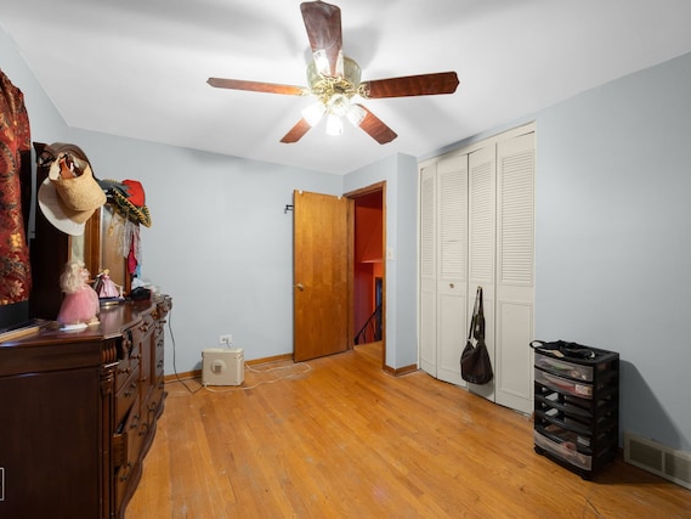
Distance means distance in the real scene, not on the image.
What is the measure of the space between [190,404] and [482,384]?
252 centimetres

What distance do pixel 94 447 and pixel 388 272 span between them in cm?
266

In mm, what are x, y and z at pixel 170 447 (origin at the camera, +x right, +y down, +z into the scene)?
(-1148, 1233, 1868)

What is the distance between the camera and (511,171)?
7.88 ft

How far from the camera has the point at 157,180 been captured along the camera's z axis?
277 cm

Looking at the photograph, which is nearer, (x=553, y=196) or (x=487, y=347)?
(x=553, y=196)

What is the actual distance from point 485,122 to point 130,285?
3192 millimetres

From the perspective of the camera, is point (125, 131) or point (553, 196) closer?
point (553, 196)

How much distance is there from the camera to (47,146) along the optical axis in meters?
1.40

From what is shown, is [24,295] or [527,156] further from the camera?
[527,156]

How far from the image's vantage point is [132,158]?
8.76ft

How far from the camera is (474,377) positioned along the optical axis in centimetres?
249

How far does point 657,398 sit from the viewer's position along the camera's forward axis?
5.60ft

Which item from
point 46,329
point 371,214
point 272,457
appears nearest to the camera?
point 46,329

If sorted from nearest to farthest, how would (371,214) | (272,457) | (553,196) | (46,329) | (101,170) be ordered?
(46,329)
(272,457)
(553,196)
(101,170)
(371,214)

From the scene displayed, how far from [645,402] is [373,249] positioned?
13.4ft

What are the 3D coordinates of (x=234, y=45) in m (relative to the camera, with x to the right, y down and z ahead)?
(-0.59, -1.14, 1.52)

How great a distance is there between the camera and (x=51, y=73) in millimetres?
1745

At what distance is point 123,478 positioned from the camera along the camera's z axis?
1291 mm

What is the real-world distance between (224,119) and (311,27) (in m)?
1.46

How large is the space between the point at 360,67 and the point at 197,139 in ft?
6.08

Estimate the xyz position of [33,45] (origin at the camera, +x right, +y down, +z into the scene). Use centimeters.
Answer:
(-168, -115, 152)

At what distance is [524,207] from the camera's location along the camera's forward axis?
2.33 metres
